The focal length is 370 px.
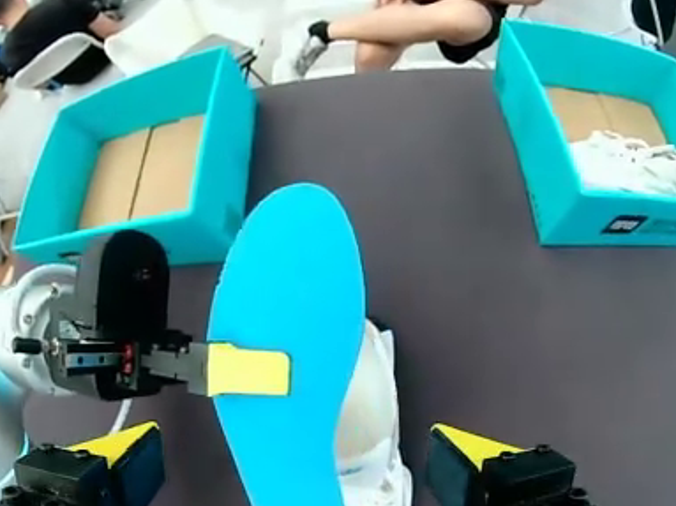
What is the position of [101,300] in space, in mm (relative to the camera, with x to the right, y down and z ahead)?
(-141, 26, 190)

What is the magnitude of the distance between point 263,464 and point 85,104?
2.233ft

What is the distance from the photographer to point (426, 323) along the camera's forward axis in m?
0.436

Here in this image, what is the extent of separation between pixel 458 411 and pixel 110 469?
40.8 centimetres

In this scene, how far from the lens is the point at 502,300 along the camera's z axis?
0.431m

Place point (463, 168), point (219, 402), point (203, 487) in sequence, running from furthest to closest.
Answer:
point (463, 168), point (203, 487), point (219, 402)

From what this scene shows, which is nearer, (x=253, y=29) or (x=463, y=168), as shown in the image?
(x=463, y=168)

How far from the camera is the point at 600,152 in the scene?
1.300ft

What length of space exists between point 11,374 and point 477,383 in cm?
48.3

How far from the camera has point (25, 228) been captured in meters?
0.454

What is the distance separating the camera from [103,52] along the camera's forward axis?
129.6 cm

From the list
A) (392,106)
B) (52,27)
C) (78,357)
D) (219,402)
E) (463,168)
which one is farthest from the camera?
(52,27)

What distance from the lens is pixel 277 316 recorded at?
0.190 m

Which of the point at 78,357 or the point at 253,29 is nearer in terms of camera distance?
the point at 78,357

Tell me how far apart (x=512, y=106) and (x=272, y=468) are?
0.541m

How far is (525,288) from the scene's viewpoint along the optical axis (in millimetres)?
432

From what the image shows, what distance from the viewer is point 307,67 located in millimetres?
1019

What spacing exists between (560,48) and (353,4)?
192.2 centimetres

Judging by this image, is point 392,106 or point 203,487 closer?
point 203,487

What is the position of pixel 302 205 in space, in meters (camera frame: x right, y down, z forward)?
(-0.020, -0.027, 0.209)

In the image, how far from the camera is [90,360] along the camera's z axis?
15.6cm

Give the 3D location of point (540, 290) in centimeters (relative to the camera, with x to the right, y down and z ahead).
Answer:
(26.3, 4.0, 42.7)

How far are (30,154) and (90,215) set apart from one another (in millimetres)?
2348
